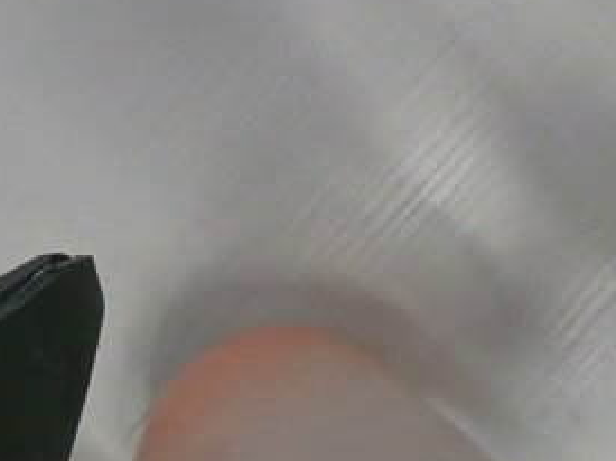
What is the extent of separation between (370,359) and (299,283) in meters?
0.03

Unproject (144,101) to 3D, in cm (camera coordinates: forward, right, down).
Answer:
(30.3, -5.0, -4.0)

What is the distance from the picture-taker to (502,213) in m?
0.32

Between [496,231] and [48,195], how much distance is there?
5.64 inches

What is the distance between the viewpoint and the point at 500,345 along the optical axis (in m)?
0.33

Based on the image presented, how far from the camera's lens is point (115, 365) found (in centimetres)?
32.3

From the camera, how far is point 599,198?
1.043 feet

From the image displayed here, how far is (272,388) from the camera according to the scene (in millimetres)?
279

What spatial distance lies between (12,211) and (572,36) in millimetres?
185

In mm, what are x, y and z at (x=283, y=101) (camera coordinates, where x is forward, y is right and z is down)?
(305, -7, -41)

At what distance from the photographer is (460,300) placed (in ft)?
1.06

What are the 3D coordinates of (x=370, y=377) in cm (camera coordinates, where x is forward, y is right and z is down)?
(28.8, 1.9, 4.2)

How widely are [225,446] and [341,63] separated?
0.12 m

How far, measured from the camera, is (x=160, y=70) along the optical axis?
0.30 m

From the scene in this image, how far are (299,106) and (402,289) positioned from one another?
69 mm

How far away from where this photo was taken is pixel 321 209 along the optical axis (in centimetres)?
31.4

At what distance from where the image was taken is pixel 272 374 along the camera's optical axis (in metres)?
0.29

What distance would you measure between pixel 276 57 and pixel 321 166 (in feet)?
0.12
